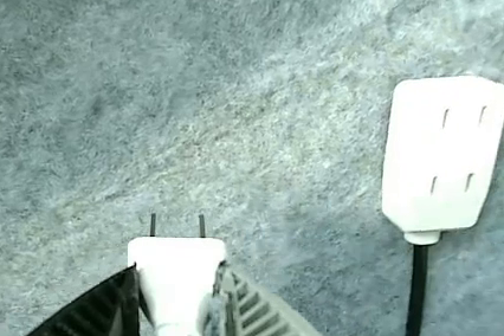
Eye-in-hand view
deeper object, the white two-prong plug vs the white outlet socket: the white outlet socket
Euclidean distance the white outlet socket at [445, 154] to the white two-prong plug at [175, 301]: 10.6 cm
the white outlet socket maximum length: 5.1 cm
